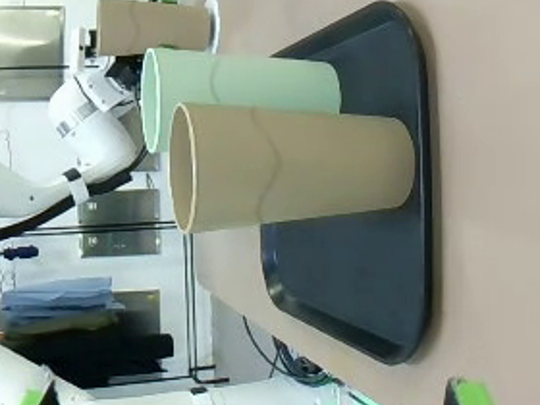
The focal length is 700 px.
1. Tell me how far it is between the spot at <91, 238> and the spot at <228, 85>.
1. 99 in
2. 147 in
2. 147 in
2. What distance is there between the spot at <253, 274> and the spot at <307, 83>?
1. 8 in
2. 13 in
2. 13 in
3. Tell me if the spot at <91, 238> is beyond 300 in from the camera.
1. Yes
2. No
2. No
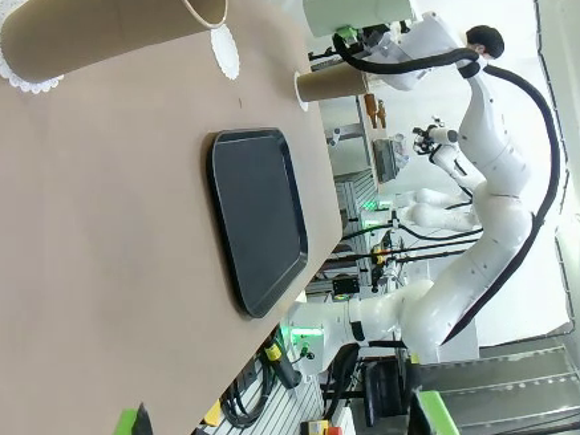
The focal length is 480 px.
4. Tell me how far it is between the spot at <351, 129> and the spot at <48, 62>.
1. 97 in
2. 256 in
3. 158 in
1. 97 in
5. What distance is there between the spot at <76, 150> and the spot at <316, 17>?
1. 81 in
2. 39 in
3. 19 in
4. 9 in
3. 19 in
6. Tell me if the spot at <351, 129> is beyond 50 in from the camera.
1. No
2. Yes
2. Yes
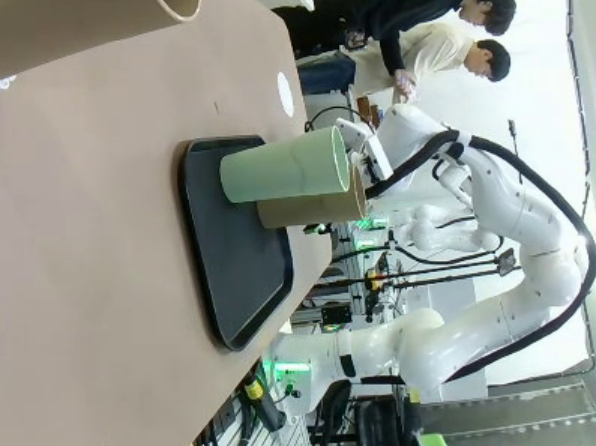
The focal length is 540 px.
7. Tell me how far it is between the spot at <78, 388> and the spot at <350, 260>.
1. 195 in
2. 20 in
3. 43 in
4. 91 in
4. 91 in
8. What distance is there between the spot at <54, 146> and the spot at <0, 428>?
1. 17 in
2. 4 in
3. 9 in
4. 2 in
3. 9 in
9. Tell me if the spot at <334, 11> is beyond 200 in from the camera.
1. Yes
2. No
2. No
